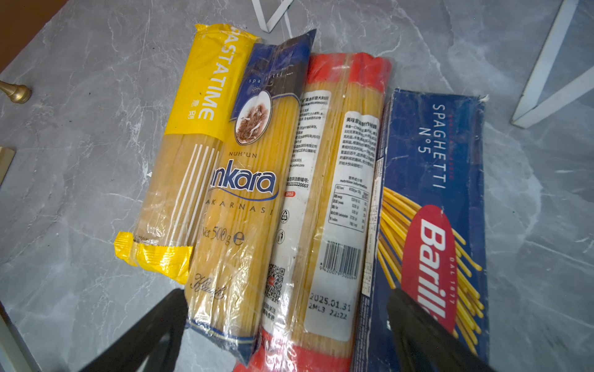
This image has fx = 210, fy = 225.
<question>Someone meant to say 'the left one' of the yellow pack at <190, 160> and the red-ended pack at <337, 193>, as the camera sees them, but said 'the right one' by mistake. Which did they intend, the red-ended pack at <337, 193> or the yellow pack at <190, 160>?</question>
<answer>The yellow pack.</answer>
<question>Should the operator aim the camera further right or left to frame the yellow pack at <190, 160> in the middle?</question>
<answer>Left.</answer>
<question>Where should a robot be, left or right of the Barilla box at <434, 180>, to push it away from the side edge of the picture it's nearest?</question>
<answer>Right.</answer>
